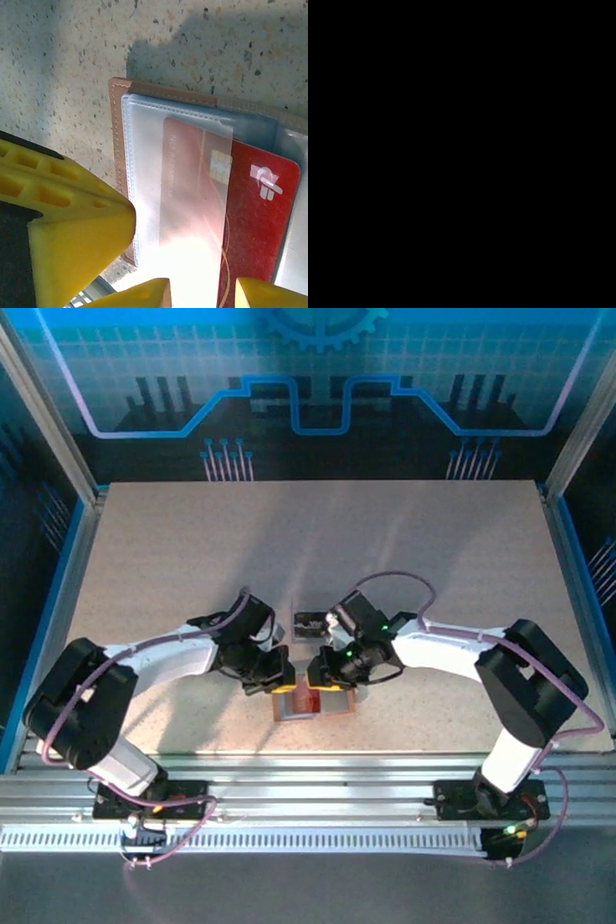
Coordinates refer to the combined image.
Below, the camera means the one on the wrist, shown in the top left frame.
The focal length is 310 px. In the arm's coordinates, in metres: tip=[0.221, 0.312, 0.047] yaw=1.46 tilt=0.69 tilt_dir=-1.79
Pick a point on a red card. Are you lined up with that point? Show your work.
Red card: at (260, 214)
Going straight down, the gripper lands at: (246, 254)
Gap right in the picture ≈ 0.005 m
Gap up in the picture ≈ 0.018 m
Picture right, in the arm's axes = (cos(yaw), sin(yaw)) = (cos(1.46), sin(1.46)) = (0.111, 0.994)
Picture up, in the arm's axes = (-sin(yaw), cos(yaw)) = (-0.994, 0.111)
Move = gap right × picture right + gap up × picture up = 0.005 × (0.111, 0.994) + 0.018 × (-0.994, 0.111) = (-0.017, 0.007) m
Goal = tip + move = (0.221, 0.312) + (-0.017, 0.007) = (0.204, 0.319) m
Distance to move = √((-0.017)² + 0.007²) = 0.018 m
Lined up (within 0.02 m)? 0.018 < 0.02, so yes
